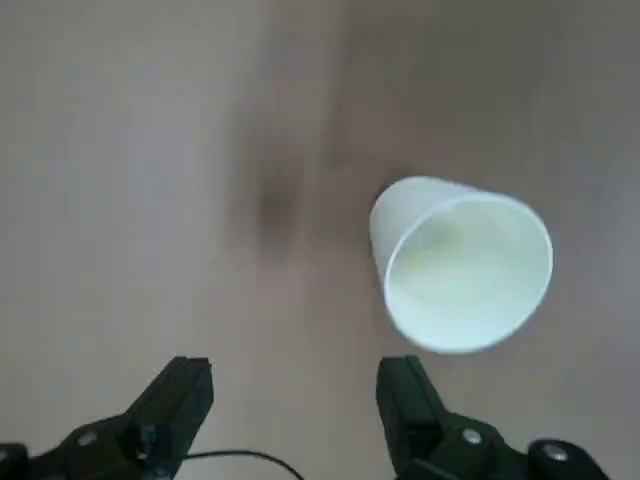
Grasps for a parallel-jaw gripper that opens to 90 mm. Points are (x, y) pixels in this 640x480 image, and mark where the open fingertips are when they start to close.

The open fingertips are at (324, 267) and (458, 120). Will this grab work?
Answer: No

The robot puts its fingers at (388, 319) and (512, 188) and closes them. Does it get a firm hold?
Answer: Yes

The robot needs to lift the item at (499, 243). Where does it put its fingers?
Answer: [[378, 313], [515, 189]]

